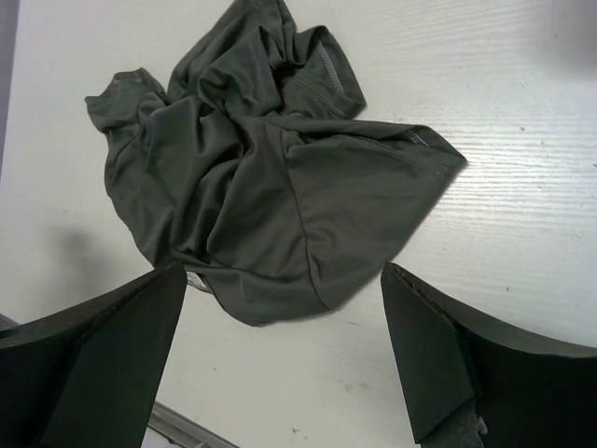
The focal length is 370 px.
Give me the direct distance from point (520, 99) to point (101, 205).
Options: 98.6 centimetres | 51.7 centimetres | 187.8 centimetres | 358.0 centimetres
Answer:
51.7 centimetres
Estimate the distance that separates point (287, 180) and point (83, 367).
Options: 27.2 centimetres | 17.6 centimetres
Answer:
27.2 centimetres
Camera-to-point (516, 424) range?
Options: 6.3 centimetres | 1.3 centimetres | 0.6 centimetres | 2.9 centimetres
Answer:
6.3 centimetres
